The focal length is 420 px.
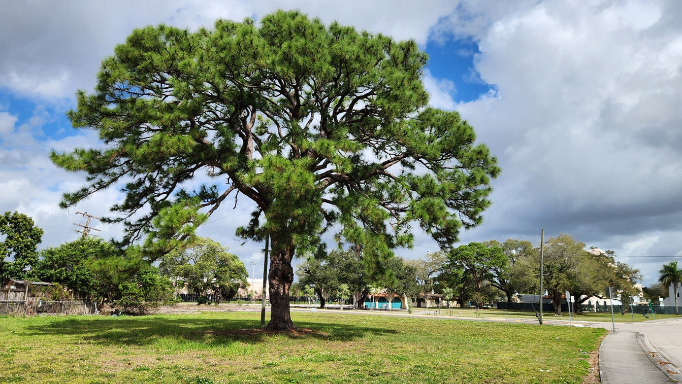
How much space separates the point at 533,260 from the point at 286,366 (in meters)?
50.0

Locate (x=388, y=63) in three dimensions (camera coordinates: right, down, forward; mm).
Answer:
(1676, -4507, 14645)

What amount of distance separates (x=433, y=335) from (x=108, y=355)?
13108mm

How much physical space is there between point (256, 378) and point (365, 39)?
10775 mm

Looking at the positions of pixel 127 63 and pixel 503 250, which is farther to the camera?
pixel 503 250

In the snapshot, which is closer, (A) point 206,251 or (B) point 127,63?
(B) point 127,63

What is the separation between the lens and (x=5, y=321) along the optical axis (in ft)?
69.0

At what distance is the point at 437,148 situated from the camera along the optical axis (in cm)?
1425

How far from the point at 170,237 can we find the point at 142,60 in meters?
5.53

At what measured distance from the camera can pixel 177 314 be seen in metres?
34.3

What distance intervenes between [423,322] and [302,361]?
2124cm

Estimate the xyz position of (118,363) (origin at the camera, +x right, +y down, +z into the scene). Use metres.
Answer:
(-5.17, 3.98, 9.63)

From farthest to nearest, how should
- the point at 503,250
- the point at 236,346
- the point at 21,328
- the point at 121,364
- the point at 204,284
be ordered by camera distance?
1. the point at 503,250
2. the point at 204,284
3. the point at 21,328
4. the point at 236,346
5. the point at 121,364

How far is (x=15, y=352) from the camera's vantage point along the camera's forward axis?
10.9m

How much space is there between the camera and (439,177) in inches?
582

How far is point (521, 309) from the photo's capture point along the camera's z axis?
7520 cm

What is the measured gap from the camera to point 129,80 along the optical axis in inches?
502

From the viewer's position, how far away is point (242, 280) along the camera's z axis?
68174mm

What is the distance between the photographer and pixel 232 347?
12188 millimetres

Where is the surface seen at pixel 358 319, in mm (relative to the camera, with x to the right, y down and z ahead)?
(1335, 9864, 32150)

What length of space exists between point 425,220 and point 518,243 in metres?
71.1

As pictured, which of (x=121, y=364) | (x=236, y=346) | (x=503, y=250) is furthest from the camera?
(x=503, y=250)

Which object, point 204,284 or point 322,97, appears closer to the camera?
point 322,97
